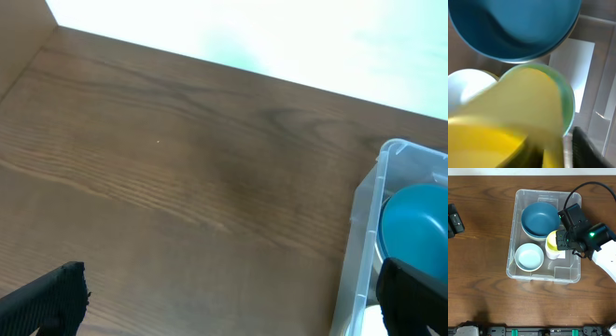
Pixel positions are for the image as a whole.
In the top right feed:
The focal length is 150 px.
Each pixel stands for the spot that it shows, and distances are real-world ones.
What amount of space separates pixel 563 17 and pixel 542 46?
0.051 m

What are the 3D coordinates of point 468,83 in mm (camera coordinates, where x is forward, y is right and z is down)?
(258, -99, -1)

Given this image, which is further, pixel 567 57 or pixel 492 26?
pixel 567 57

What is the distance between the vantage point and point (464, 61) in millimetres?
312

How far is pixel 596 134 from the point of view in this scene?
9.93 inches

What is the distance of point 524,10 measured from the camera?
23.9 centimetres

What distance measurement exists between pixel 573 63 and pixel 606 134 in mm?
138

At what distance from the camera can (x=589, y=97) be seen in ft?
0.830

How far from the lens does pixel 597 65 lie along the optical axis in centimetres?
24.9

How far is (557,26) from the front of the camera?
0.222 metres

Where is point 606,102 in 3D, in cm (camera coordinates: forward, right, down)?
(24.6, 13.0, 3.2)

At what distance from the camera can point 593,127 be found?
25.3 centimetres

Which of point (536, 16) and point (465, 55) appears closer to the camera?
point (536, 16)

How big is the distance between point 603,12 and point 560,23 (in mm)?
91

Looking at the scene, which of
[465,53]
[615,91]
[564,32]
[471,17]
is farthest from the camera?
[465,53]

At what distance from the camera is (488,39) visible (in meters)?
0.224

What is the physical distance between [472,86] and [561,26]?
0.171 meters

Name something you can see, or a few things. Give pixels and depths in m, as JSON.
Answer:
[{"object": "white label", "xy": [571, 65], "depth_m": 0.259}]
